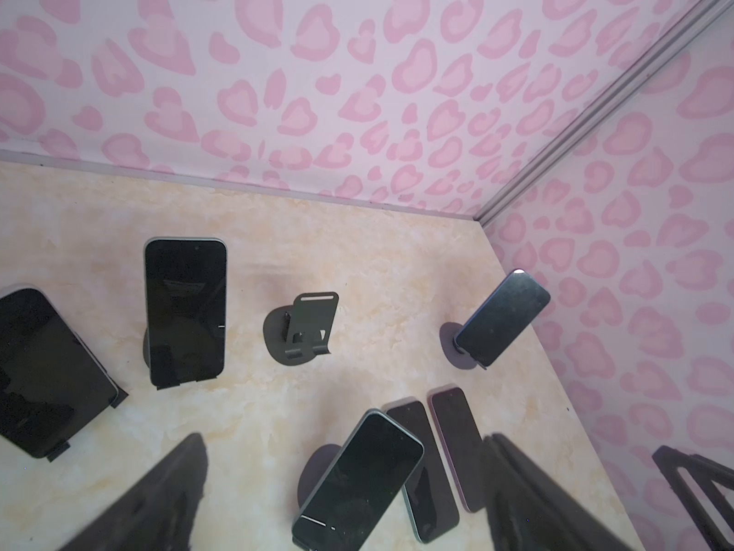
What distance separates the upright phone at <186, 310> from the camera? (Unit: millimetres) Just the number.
291
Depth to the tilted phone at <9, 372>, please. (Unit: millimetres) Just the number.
200
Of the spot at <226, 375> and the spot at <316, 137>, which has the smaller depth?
spot at <226, 375>
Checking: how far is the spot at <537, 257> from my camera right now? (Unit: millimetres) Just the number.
762
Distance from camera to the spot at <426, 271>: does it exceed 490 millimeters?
yes
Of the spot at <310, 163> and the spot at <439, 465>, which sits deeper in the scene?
spot at <310, 163>
